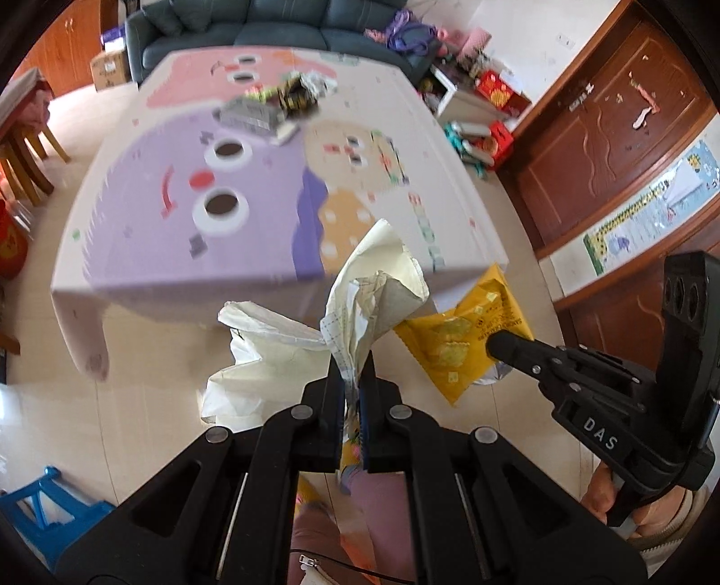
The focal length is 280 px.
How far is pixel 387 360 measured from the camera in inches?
38.39

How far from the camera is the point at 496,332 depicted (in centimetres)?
14.5

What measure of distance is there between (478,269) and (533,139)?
214.8 centimetres

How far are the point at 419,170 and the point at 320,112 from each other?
20.0 centimetres

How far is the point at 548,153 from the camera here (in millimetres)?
1599

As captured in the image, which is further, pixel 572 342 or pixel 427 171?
pixel 572 342

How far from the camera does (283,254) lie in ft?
0.929

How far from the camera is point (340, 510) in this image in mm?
693

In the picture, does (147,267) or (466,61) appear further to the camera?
(466,61)

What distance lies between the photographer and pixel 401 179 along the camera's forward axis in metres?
0.394

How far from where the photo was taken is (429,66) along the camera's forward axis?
1518 millimetres

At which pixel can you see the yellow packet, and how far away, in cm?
(468, 338), 15.0 cm

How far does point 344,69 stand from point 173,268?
0.620 meters

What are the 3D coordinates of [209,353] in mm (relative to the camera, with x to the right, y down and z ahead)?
(-469, 231, 796)

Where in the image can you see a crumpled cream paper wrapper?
[360, 293]

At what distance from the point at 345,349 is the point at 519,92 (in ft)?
8.035

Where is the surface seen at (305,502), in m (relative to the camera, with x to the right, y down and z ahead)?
(-0.138, 0.640, 0.612)

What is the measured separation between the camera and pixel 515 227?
1.717 meters

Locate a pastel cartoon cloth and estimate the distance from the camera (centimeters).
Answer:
[252,202], 29.7 centimeters

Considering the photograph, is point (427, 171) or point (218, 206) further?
point (427, 171)
